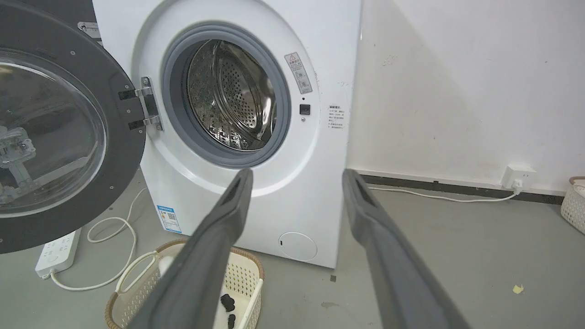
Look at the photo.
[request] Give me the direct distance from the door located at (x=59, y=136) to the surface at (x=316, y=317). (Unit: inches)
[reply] Straight line: 27.1in.
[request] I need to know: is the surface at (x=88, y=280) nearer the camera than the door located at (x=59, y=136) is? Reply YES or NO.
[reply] NO
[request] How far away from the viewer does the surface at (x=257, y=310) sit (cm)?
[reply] Somewhere near 50.2cm.
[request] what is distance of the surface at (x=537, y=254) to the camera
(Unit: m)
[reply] The surface at (x=537, y=254) sits about 0.675m away.
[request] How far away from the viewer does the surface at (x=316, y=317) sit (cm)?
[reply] Depth: 55.1cm.
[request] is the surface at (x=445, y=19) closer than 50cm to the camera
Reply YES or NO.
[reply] NO
